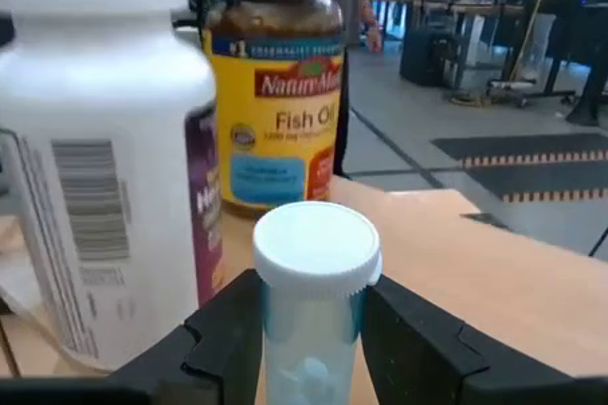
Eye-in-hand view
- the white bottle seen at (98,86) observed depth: 0.10m
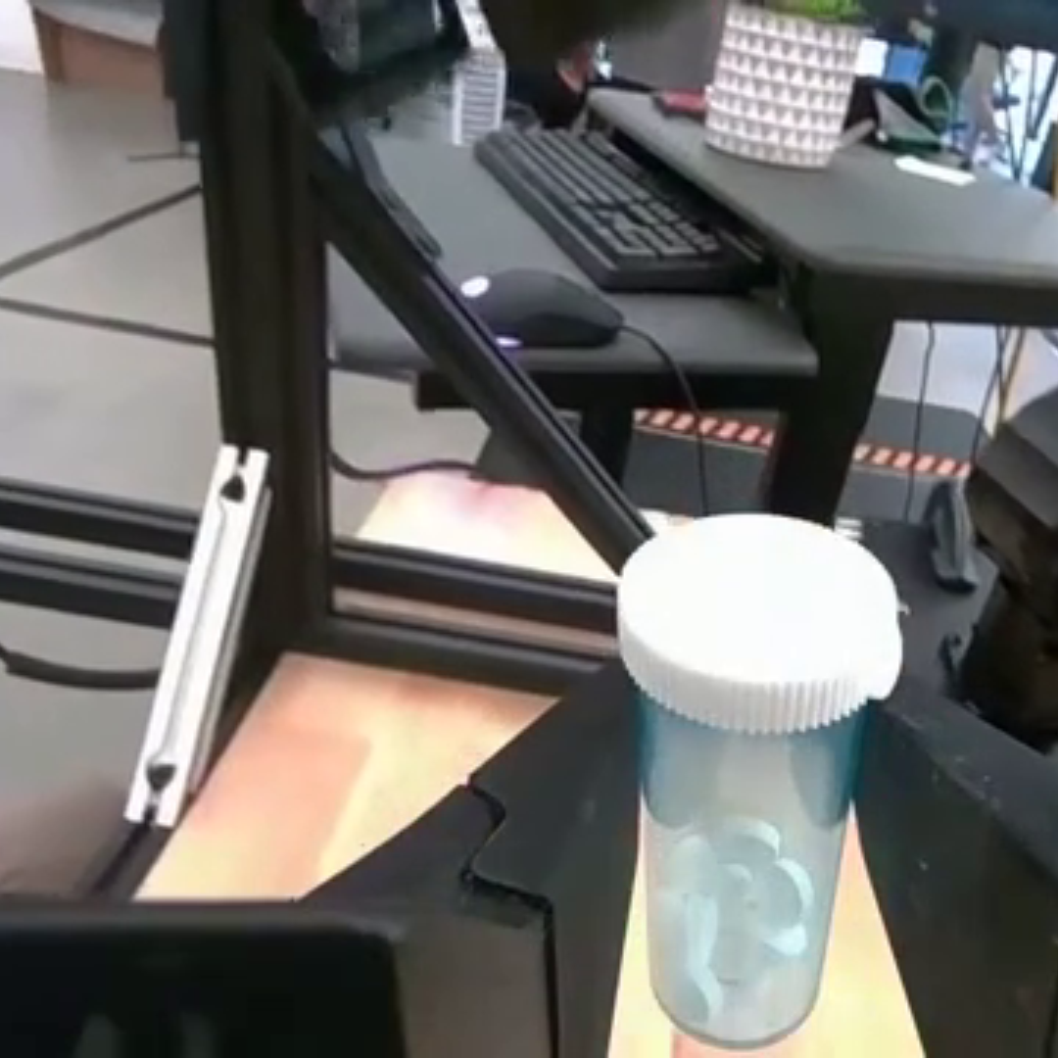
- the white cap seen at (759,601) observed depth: 0.09m
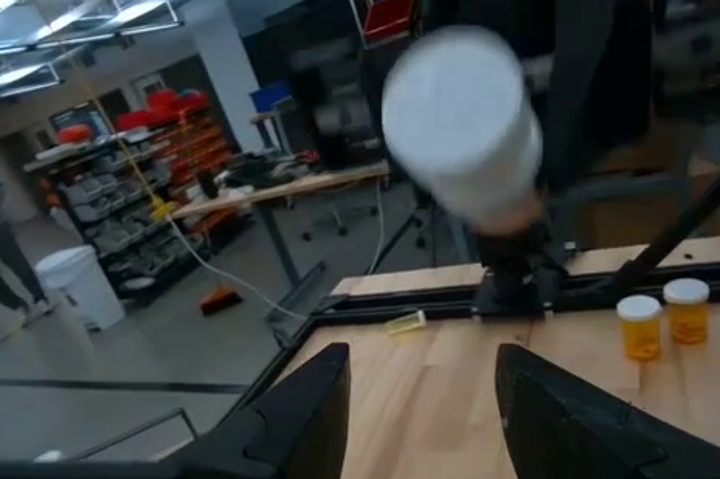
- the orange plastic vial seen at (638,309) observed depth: 0.59m
